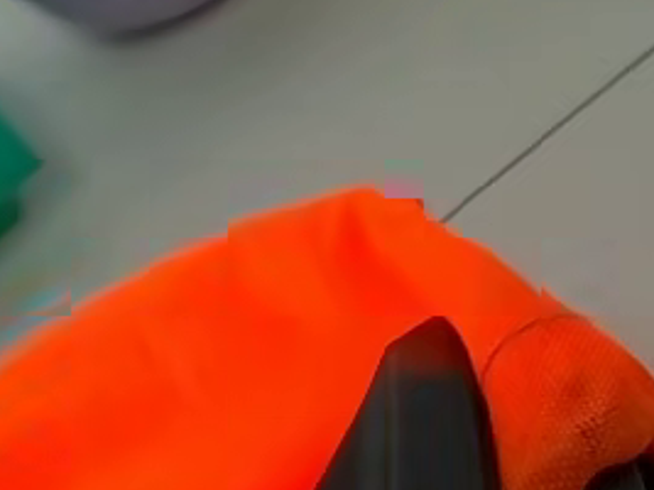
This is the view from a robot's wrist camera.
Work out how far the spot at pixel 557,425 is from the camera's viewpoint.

68 mm

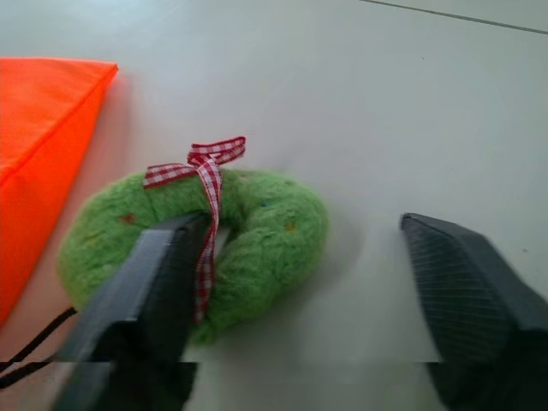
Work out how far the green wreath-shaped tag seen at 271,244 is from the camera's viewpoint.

92 mm

